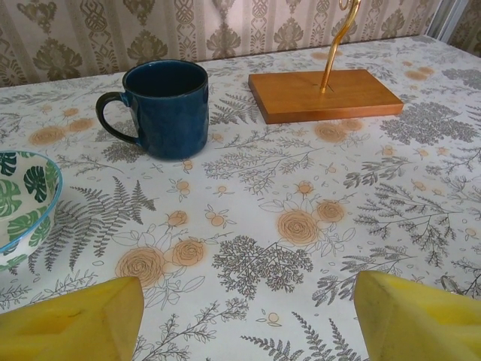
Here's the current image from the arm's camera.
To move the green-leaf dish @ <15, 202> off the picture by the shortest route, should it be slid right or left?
left
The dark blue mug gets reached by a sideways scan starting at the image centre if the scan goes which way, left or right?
left
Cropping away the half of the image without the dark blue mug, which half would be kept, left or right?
left
